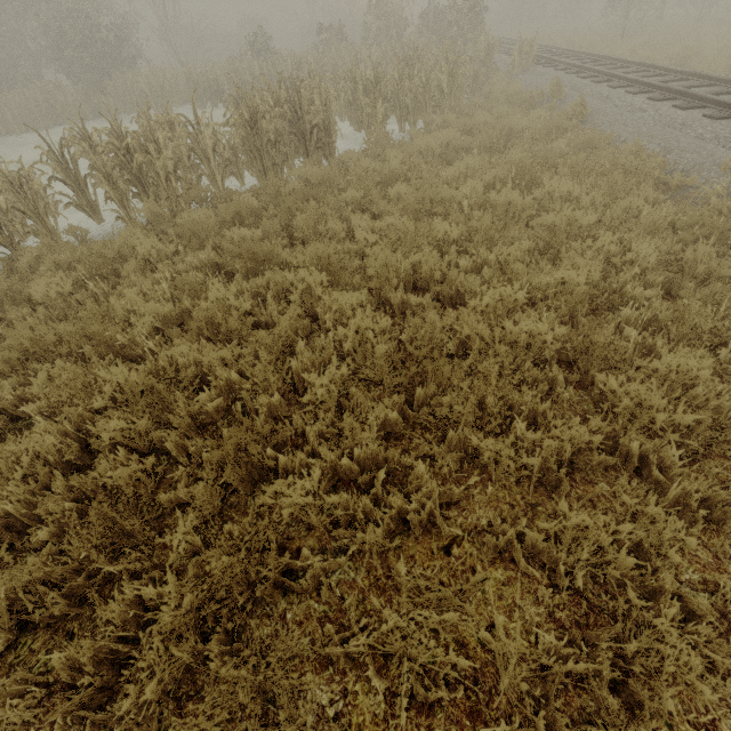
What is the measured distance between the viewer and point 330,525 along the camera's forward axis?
9.29 feet

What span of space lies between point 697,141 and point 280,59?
19733 mm

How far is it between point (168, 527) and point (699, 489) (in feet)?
13.2

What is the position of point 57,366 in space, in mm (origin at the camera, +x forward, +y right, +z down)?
(4059, -3418, 6)

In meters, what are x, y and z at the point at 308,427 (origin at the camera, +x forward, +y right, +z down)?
(3.37, -0.52, 0.57)

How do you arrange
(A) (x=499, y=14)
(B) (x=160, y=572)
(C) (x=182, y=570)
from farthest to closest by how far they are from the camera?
1. (A) (x=499, y=14)
2. (C) (x=182, y=570)
3. (B) (x=160, y=572)

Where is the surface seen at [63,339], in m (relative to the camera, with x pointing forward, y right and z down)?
(4.54, -3.75, -0.32)

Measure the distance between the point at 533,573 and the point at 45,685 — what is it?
10.7 feet

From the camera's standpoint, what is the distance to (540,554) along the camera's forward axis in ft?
8.49

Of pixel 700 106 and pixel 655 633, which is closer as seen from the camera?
pixel 655 633

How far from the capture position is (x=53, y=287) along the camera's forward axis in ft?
17.3

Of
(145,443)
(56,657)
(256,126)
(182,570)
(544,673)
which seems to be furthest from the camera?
(256,126)

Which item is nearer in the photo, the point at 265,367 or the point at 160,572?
the point at 160,572

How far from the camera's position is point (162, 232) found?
729cm

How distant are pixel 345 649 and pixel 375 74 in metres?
13.2

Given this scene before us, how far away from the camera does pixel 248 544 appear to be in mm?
2303

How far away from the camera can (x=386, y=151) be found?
8445mm

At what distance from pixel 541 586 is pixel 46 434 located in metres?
4.29

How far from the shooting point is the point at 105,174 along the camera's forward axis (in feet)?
22.3

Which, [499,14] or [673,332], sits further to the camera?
[499,14]

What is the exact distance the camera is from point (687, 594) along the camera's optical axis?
7.34 feet

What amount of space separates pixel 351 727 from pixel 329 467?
1552 millimetres

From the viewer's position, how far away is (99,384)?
3.76 meters
